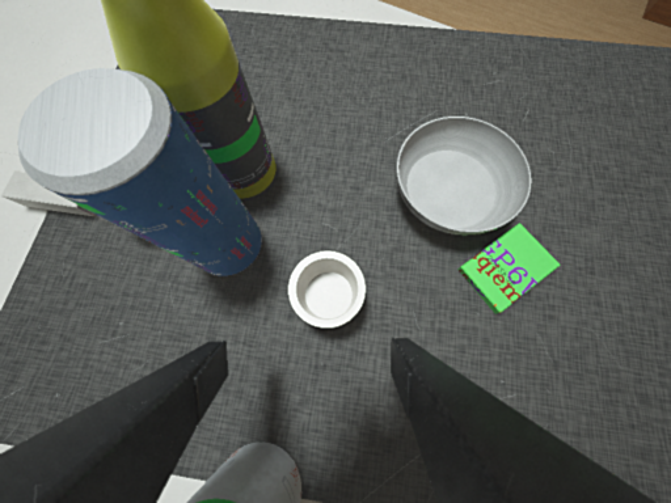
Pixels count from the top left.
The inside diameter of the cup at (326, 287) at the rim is 3.9 cm.
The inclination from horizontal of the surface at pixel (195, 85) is 89°.
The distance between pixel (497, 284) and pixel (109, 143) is 22.7 cm.
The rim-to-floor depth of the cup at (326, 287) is 2.8 cm.
